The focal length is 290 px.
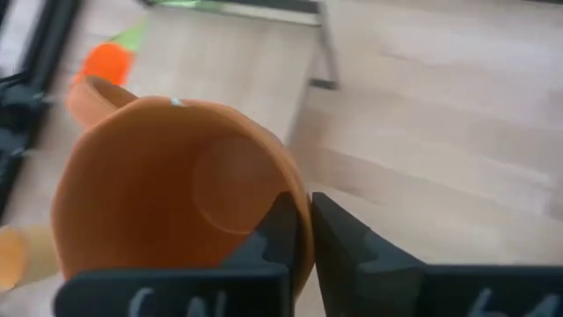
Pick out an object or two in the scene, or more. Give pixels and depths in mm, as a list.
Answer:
- brownish-orange mug [176, 190]: 155 mm

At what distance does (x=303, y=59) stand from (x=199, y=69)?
10.5 cm

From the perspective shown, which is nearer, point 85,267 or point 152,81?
point 85,267

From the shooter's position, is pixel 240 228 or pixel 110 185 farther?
pixel 240 228

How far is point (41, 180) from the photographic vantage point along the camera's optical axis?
0.527m

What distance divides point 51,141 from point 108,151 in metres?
0.557

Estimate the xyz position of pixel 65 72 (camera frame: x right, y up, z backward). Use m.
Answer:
(-0.411, 0.166, -0.545)

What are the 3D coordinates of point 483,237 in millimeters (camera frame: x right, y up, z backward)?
(231, -88, -321)

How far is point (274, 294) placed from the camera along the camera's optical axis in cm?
3.5

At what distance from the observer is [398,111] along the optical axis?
36.5cm

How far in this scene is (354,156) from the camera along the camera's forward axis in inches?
14.70

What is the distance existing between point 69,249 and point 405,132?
35.4 cm

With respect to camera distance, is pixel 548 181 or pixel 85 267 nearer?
pixel 85 267

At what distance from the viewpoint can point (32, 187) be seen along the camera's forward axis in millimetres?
532

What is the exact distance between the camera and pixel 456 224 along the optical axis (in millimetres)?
330

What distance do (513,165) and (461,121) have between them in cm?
7.3

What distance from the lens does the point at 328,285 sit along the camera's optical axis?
8.5cm

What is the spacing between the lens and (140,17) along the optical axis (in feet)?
1.675
